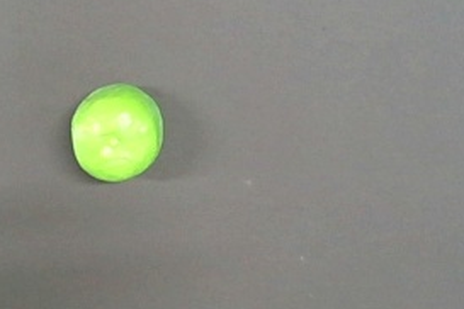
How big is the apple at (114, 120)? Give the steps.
Actual size ≈ 7.7 cm
Endpoints: (109, 85), (125, 180)
Size in pixels = sqrt((125 - 109)^2 + (180 - 85)^2) = 96 px
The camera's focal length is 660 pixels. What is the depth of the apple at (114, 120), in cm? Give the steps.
Distance from the camera = focal length * actual size / size in pixels = 660 * 7.7 / 96 = 52.9 cm
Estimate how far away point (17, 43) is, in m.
0.56
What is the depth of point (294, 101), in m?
0.56
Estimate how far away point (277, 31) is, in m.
0.55
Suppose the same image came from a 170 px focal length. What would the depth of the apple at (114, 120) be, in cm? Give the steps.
Distance from the camera = focal length * actual size / size in pixels = 170 * 7.7 / 96 = 13.6 cm
